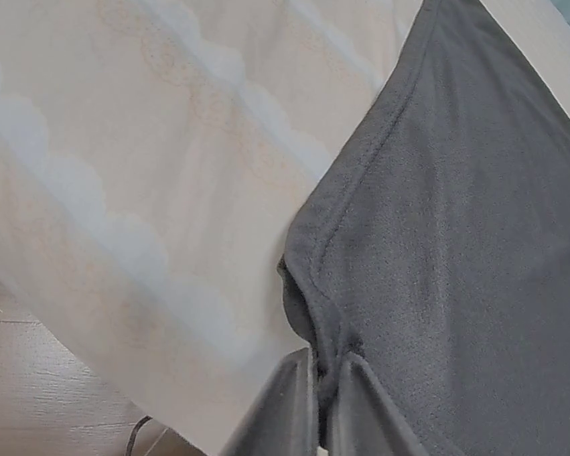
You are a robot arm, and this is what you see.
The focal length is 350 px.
How far from the camera would you say pixel column 368, row 128 is in millimeters? Just the number.
165

In three-dimensional space, how far apart are pixel column 368, row 128 and pixel column 396, row 345 in millimeters? Just the number.
102

Pixel column 495, row 186 is how far from the camera in millimeters? Just the number.
198

Distance of pixel column 495, row 186 relative to pixel column 289, row 19 in millimeters? Just the number.
162

Taking depth into account, what's the distance between pixel column 278, row 216 and pixel column 145, row 195 in millimeters? Just the number.
48

Tell me the distance from the camera to pixel column 289, row 19. I need it in millimeters. Just the number.
162

Give the depth of pixel column 498, row 222 relative to the camera. I need it in millimeters. Just the number.
188

